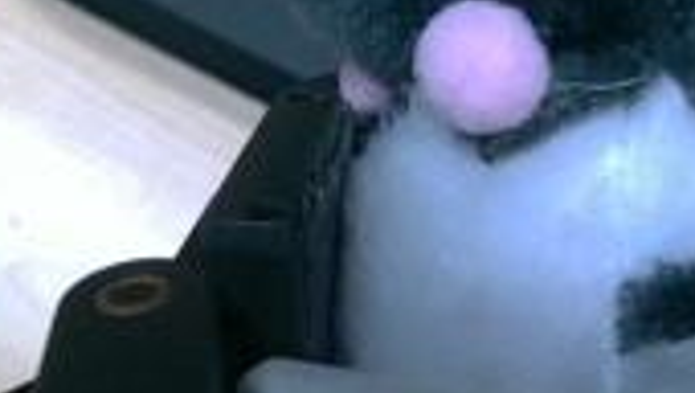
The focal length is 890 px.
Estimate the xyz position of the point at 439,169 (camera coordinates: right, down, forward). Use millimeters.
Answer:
(8, -2, 77)

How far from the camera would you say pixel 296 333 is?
8.0 centimetres

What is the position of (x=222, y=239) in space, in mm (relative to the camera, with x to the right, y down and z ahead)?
(-10, 3, 77)

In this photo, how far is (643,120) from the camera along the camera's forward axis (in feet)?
0.23

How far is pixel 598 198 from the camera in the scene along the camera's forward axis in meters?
0.07

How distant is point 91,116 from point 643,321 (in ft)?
0.89

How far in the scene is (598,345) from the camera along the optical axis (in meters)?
0.07

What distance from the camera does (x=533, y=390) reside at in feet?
0.23

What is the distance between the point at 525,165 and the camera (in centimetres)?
7.2

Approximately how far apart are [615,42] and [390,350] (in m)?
0.03

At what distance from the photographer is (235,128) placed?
1.011 ft

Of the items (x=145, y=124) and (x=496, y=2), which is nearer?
(x=496, y=2)

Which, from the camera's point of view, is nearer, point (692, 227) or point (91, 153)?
point (692, 227)

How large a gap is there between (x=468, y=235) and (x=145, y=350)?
26 mm

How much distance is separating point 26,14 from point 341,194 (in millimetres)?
258

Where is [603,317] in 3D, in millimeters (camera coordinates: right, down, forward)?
(20, 10, 69)

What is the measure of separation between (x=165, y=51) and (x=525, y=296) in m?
0.24

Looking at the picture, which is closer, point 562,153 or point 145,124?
point 562,153

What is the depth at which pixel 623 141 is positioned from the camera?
69 millimetres

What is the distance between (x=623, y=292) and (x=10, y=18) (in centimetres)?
29.0

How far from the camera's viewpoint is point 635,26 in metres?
0.07
